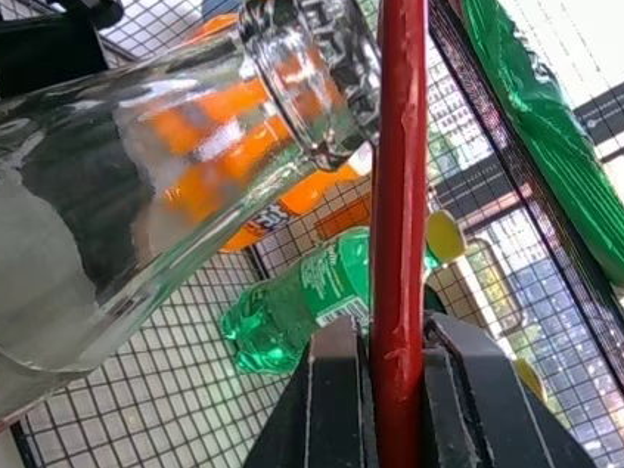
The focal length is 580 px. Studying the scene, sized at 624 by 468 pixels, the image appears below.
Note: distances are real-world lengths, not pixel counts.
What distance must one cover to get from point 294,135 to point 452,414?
66 mm

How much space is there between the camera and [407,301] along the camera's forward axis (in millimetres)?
72

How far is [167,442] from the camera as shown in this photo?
10.23 inches

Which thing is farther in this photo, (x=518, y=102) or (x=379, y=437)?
(x=518, y=102)

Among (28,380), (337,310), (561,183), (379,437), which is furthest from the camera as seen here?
(337,310)

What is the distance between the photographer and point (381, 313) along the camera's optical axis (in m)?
0.072

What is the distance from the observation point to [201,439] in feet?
0.932

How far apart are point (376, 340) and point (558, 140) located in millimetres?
164

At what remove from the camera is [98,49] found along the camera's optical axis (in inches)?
6.39

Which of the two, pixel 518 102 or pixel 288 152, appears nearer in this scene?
pixel 288 152

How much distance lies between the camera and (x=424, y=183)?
7.5 centimetres

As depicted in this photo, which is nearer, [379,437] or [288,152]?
[379,437]

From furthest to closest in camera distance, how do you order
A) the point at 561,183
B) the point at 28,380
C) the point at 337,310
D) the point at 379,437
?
the point at 337,310 → the point at 561,183 → the point at 28,380 → the point at 379,437

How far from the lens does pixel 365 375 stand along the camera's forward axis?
7.6cm

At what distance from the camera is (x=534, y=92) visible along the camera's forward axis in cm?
22.0

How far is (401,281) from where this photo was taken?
0.236 ft

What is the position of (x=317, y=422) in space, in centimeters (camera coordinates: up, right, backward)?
(-2.2, 0.1, -6.6)

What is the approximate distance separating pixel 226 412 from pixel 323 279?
3.80 inches

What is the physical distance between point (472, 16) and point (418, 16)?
16.5 cm

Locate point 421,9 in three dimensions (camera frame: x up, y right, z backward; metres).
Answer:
(0.030, 0.015, -0.080)

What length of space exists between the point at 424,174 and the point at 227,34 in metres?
0.062

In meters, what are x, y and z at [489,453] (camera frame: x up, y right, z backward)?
(-0.024, 0.019, -0.061)

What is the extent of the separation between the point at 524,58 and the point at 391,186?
18.3 cm
